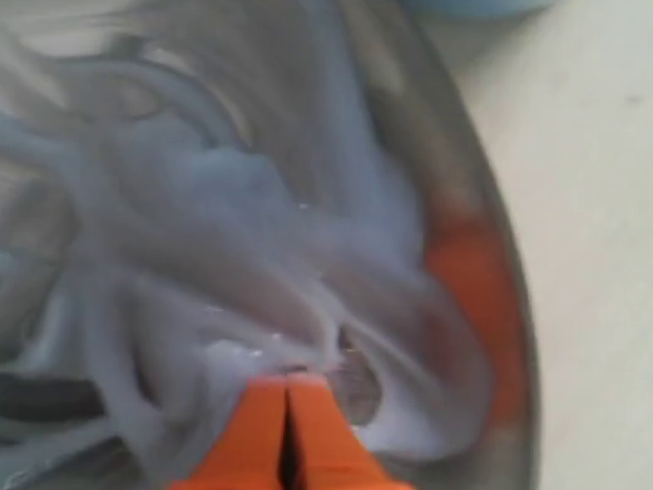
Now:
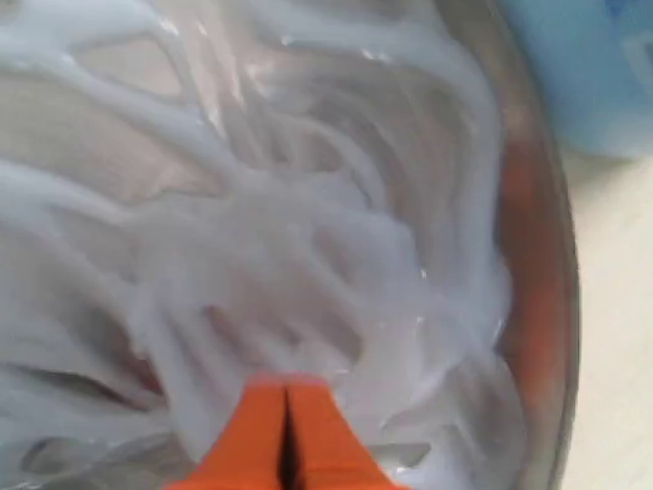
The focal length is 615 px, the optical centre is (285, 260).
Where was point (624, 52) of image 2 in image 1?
out of view
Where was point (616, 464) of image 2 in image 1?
[642, 359]
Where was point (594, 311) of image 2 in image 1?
[571, 183]
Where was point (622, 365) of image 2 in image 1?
[623, 240]
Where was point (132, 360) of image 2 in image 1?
out of view
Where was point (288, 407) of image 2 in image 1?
on the gripper
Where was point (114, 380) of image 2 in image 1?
out of view
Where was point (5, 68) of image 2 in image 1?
out of view
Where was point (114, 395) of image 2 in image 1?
out of view
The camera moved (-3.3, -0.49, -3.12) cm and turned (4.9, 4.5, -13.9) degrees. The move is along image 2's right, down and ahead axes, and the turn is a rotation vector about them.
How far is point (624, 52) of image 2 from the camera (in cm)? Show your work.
Match in image 1: out of view, so can't triangulate
Estimated depth ~ 10.6 cm
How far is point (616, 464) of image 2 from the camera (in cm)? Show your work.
Match in image 1: (642, 359)
Lens distortion: small
Without the rotation = (642, 359) rotated by (-4.9, -4.5, 13.9) degrees = (548, 485)
Disparity in x = 548 - 616 = -68 px
Pixels from centre = 548 - 285 = 263 px
Depth = (focal length * move right - pixels from centre * move ahead) / disparity = (615 * (-3.3) - 263 * (-3.12)) / (-68) = (-2029.5 - (-820.56)) / (-68) = -1208.94 / (-68) = 17.8 cm
